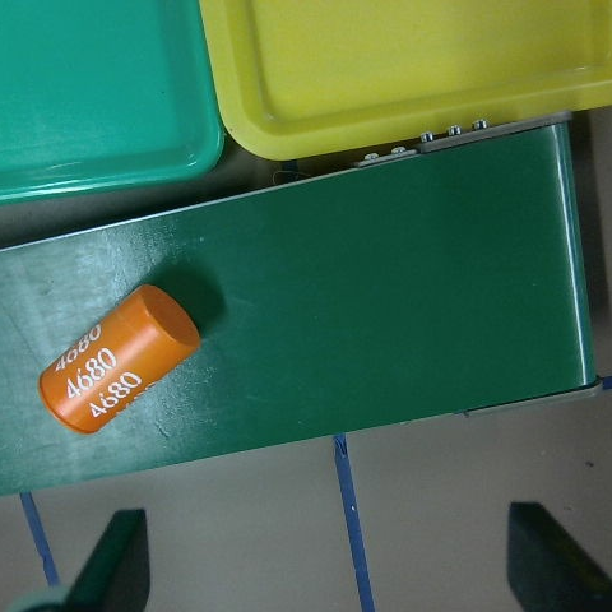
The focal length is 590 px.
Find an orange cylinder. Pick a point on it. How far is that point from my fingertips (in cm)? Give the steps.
Where the fingertips would meet: at (324, 519), depth ≈ 16.0 cm
Orange cylinder: at (148, 334), depth ≈ 30.7 cm
Ahead = object depth - fingertip depth = 30.7 - 16.0 = 14.7 cm
Right of the fingertips ≈ -8.0 cm
Down from the fingertips ≈ -4.3 cm
Distance = √(ahead² + right² + down²) = √(14.7² + (-8.0)² + (-4.3)²) = 17.3 cm
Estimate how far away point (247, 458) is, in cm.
43.8
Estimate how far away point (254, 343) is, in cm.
34.3
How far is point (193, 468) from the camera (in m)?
0.442
